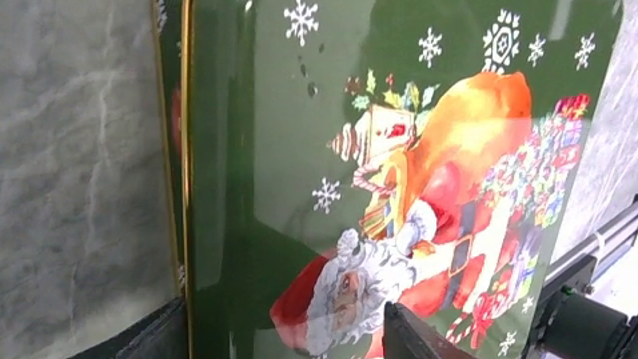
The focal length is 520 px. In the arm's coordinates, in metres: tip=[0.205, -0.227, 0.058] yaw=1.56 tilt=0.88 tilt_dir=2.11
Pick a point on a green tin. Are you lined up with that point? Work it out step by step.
Green tin: pixel (381, 106)
Where the gripper would land, going straight down: (288, 310)
Error right in the image ≈ 0.017 m
Error up in the image ≈ 0.057 m
Image right, in the arm's axes = (cos(yaw), sin(yaw)) = (cos(1.56), sin(1.56)) = (0.011, 1.000)
Image up, in the arm's axes = (-sin(yaw), cos(yaw)) = (-1.000, 0.011)
Move = error right × image right + error up × image up = 0.017 × (0.011, 1.000) + 0.057 × (-1.000, 0.011) = (-0.057, 0.018) m
Target = tip + move = (0.205, -0.227) + (-0.057, 0.018) = (0.148, -0.209) m
Distance to move = √((-0.057)² + 0.018²) = 0.060 m
Lined up (within 0.02 m)? 0.060 ≥ 0.02, so no
